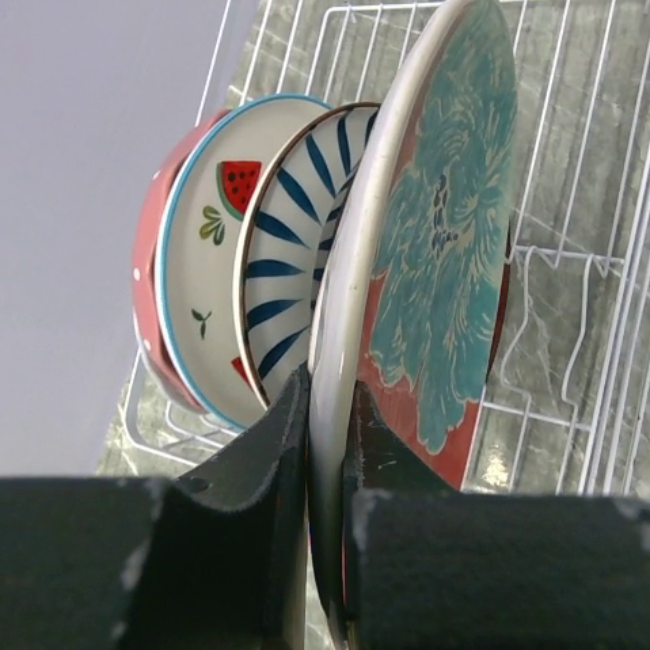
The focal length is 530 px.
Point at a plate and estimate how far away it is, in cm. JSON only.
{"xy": [215, 185], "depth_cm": 27.8}
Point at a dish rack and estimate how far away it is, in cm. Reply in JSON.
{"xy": [607, 135], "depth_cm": 37.8}
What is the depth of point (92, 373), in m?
0.484
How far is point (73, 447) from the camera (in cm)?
49.0
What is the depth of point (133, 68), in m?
0.426
